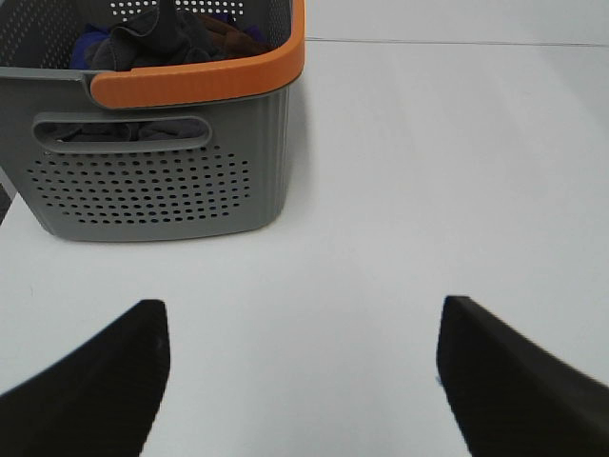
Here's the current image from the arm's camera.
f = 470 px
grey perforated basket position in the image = (152, 190)
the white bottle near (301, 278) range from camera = Can't see any white bottle.
